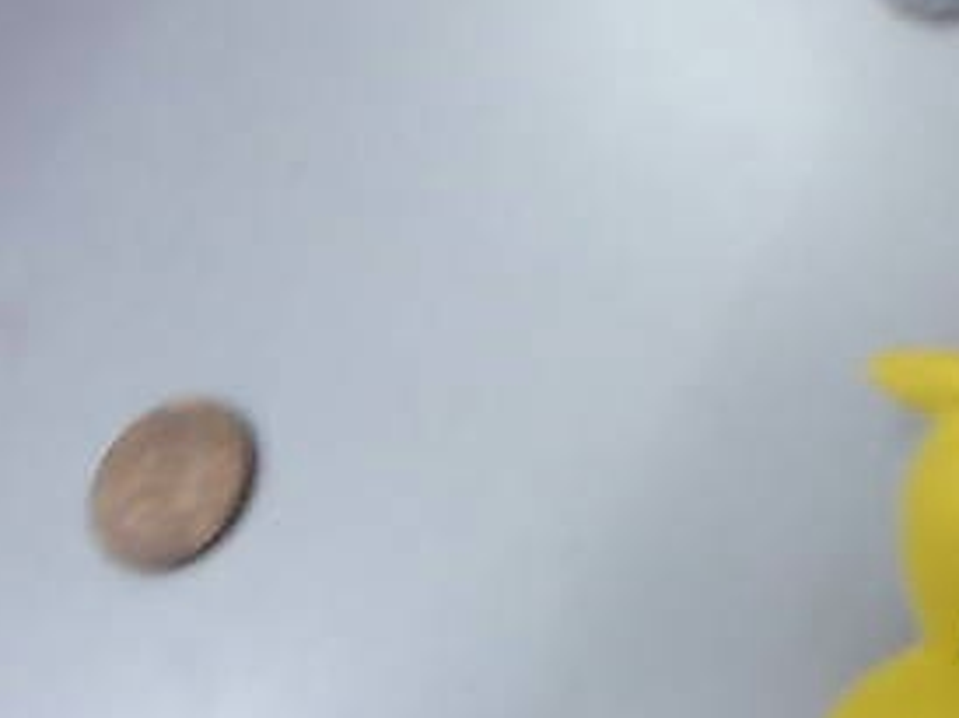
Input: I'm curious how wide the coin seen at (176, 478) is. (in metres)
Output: 0.020 metres
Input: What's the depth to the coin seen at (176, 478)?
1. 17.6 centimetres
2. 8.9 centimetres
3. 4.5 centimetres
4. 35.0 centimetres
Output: 1
